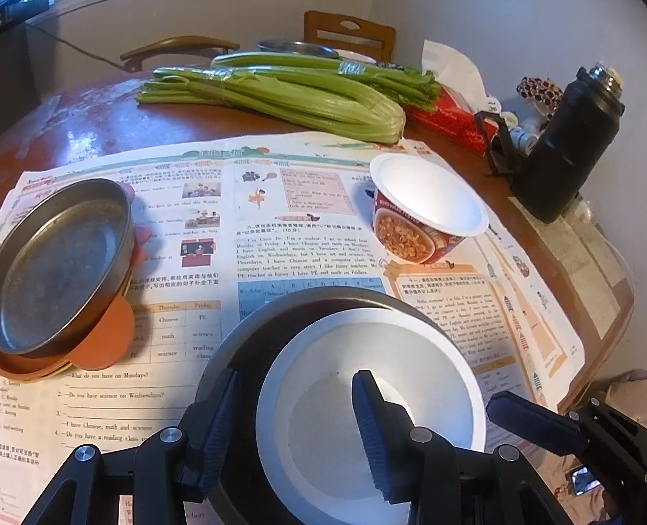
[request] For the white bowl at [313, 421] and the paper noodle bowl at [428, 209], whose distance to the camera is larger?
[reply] the paper noodle bowl
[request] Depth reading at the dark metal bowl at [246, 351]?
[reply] 126 mm
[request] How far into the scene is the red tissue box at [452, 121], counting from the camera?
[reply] 452 mm
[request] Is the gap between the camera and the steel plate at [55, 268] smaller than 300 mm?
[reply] yes
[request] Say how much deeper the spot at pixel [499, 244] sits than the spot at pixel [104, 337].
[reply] 186 mm
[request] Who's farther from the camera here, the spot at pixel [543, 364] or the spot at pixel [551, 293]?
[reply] the spot at pixel [551, 293]
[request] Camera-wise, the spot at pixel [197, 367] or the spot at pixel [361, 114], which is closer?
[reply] the spot at pixel [197, 367]
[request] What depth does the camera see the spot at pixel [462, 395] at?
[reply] 124 mm
